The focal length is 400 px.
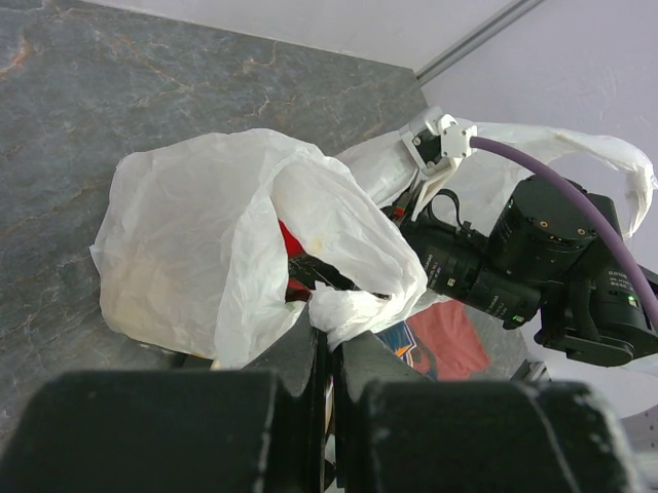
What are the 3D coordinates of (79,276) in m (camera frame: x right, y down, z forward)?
(-0.225, 0.025, 0.352)

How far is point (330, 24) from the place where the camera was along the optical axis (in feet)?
2.123

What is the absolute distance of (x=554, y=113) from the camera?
2.628 feet

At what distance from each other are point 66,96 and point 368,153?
31.4 centimetres

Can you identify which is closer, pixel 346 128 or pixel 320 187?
pixel 320 187

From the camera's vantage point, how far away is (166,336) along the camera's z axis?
32.1 centimetres

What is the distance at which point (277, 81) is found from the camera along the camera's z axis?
23.73 inches

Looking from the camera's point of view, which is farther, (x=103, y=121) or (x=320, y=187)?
(x=103, y=121)

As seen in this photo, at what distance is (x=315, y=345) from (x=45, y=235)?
1.154ft

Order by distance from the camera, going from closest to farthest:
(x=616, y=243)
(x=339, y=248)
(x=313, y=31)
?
(x=339, y=248) → (x=616, y=243) → (x=313, y=31)

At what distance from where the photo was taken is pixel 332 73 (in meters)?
0.707

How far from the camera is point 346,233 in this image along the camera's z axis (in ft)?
0.482

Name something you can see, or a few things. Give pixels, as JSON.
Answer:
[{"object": "bag", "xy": [195, 247]}]

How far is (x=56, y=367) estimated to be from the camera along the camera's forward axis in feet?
1.054

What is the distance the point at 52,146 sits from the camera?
0.369 metres

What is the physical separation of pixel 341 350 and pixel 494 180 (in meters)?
0.280

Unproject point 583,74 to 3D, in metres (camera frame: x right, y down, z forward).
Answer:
(0.473, -0.331, 0.758)

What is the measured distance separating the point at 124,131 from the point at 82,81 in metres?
0.062
